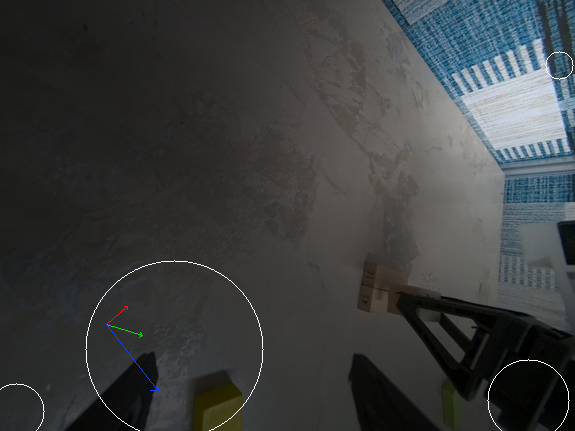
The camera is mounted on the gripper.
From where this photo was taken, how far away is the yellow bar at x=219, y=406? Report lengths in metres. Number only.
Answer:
0.157
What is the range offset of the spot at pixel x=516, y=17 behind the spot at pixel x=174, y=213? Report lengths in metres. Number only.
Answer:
0.220
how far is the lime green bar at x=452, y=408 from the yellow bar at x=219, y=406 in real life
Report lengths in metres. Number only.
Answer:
0.448
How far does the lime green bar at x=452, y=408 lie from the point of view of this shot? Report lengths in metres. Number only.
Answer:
0.438
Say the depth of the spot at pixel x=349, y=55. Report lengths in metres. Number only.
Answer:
0.272
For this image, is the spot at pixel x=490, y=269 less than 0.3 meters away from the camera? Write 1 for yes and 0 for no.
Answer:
0
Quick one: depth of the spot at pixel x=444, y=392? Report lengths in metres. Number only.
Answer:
0.443
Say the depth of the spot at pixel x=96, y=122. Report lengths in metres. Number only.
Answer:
0.119
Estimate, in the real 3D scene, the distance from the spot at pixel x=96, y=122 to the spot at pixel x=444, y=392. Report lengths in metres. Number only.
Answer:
0.576
